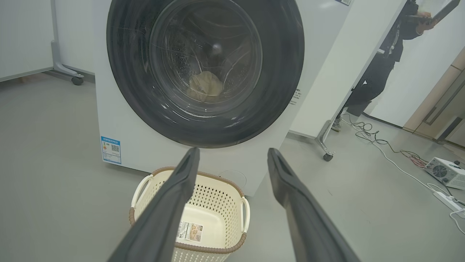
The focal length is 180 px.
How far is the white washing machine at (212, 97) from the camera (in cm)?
50.6
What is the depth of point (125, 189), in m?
0.580
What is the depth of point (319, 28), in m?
0.399
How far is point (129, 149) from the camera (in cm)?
58.3
